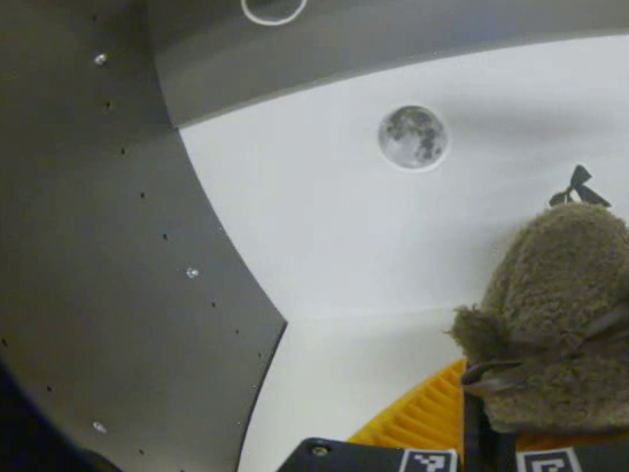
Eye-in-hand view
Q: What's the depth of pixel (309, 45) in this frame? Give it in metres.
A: Roughly 0.182 metres
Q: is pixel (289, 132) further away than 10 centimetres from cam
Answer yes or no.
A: Yes
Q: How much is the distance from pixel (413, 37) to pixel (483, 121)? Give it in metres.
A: Roughly 0.067 metres
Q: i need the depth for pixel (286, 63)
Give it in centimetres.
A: Roughly 19.3 centimetres
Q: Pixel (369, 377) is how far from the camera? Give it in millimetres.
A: Roughly 256 millimetres
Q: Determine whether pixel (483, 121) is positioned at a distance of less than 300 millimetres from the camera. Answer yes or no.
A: Yes
